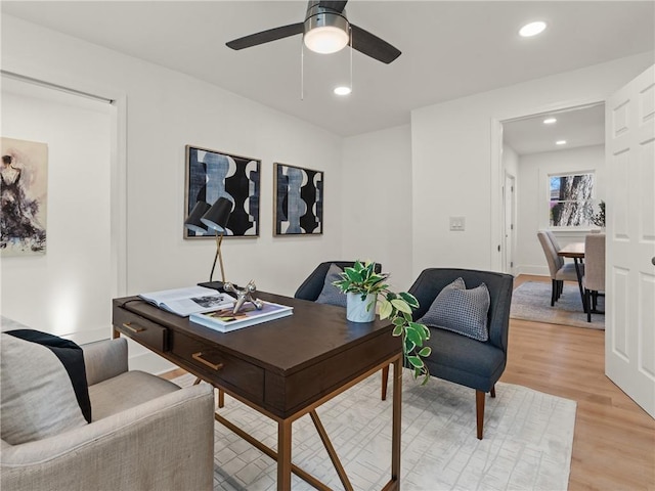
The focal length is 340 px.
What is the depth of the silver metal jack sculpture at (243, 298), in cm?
147.3
